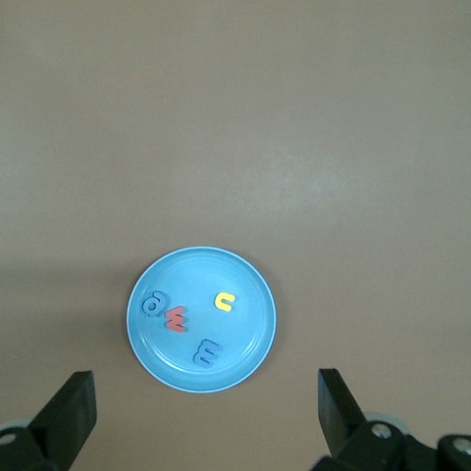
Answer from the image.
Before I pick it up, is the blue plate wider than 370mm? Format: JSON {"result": false}
